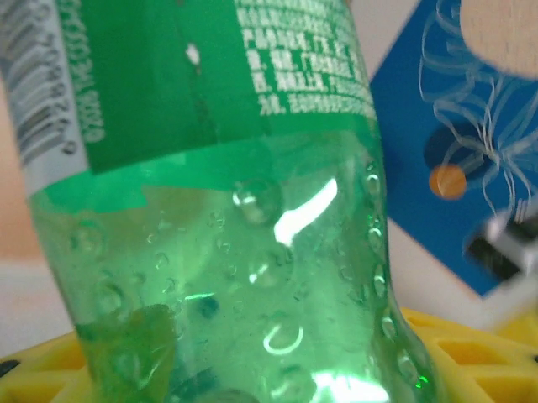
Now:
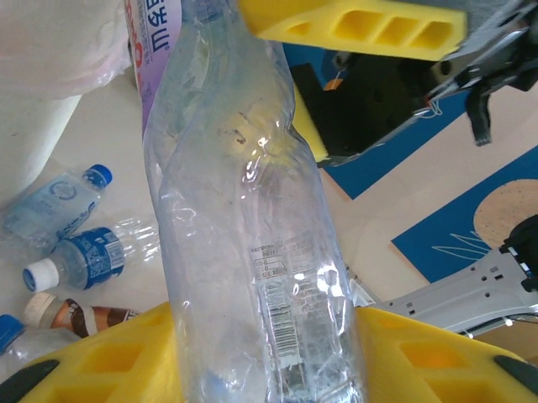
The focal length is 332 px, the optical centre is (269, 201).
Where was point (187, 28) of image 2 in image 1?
out of view
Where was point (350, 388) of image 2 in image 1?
moved
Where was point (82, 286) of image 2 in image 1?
out of view
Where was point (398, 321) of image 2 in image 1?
on the gripper
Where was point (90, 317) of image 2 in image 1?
out of view
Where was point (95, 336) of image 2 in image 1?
on the gripper
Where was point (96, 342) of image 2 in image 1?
on the gripper
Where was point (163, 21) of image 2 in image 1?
out of view
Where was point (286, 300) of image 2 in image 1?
out of view
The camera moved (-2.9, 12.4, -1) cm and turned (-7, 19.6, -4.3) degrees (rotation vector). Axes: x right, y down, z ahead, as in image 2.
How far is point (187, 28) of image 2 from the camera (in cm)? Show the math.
In image 1: out of view, so can't triangulate
Depth by eye ≈ 9.0 cm
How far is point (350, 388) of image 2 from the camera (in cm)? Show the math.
In image 1: it moved, so can't triangulate
Depth by eye ≈ 7.1 cm
